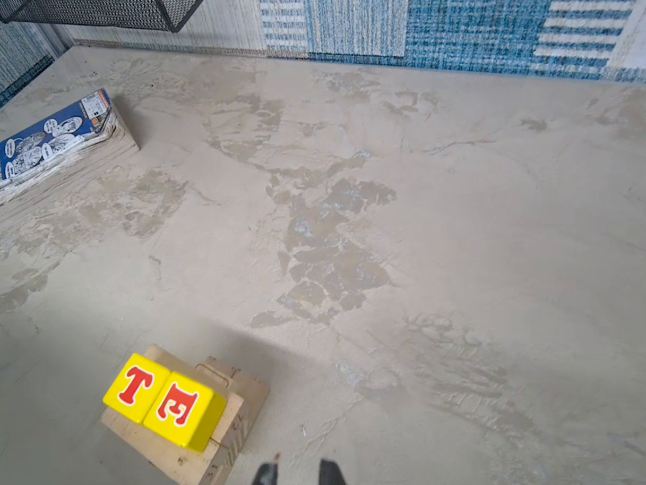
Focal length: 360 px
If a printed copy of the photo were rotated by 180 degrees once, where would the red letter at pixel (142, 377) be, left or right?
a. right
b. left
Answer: a
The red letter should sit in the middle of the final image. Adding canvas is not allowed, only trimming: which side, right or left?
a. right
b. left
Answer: a
